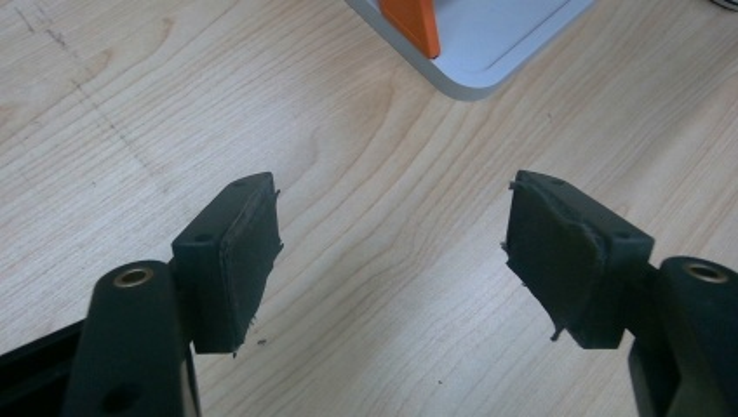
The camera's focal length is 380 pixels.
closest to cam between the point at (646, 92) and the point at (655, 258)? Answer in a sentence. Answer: For the point at (646, 92) versus the point at (655, 258), closer to the camera is the point at (655, 258).
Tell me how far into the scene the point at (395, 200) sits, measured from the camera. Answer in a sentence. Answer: Measured from the camera, the point at (395, 200) is 181 millimetres away.
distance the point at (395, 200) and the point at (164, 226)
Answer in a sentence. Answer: As the crow flies, the point at (395, 200) to the point at (164, 226) is 104 millimetres.
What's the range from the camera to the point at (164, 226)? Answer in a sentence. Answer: Along the camera's viewing axis, the point at (164, 226) is 163 millimetres out.
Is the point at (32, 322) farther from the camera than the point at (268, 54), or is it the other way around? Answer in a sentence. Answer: In this photo, of the point at (32, 322) and the point at (268, 54), the more distant one is the point at (268, 54).
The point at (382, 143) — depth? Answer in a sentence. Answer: The distance between the camera and the point at (382, 143) comes out to 188 millimetres.
